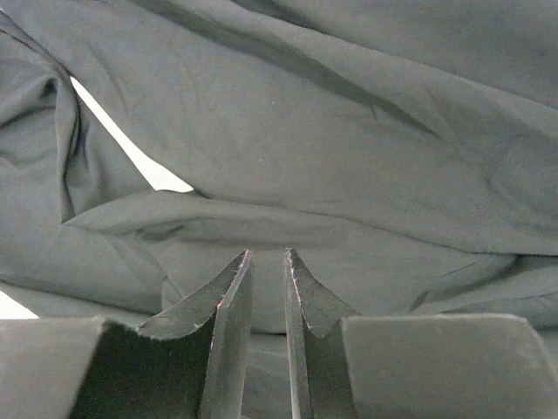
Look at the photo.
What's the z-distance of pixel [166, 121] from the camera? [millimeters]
~312 mm
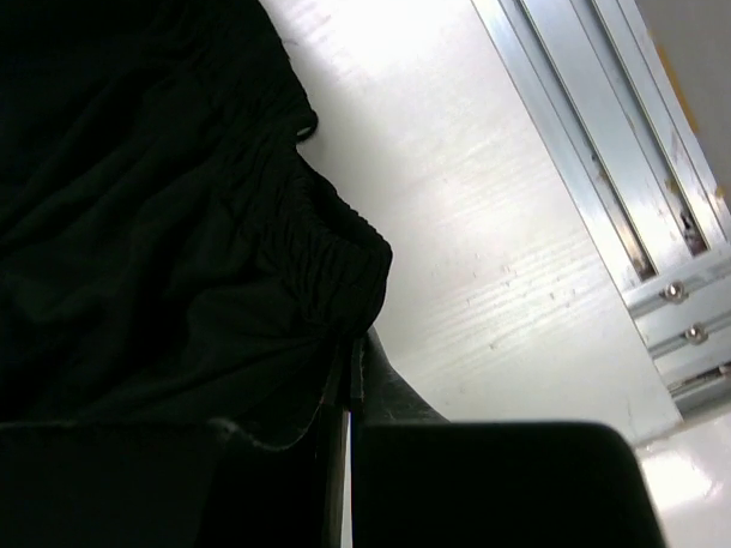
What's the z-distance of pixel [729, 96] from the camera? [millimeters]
~224 mm
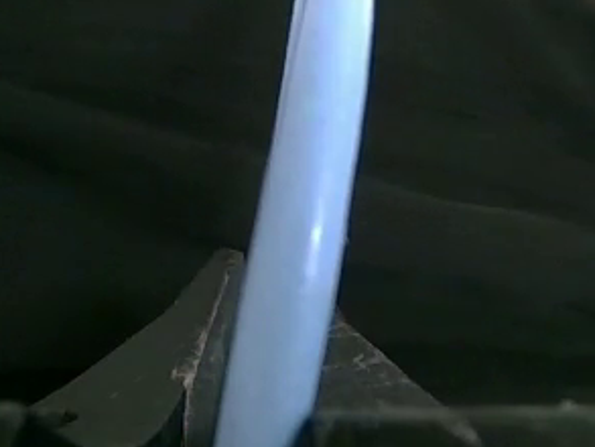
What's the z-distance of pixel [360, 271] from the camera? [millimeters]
~199 mm
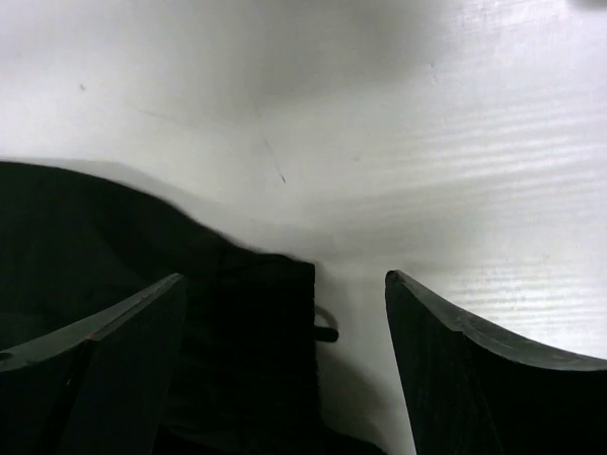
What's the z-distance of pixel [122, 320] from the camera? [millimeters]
~96 mm
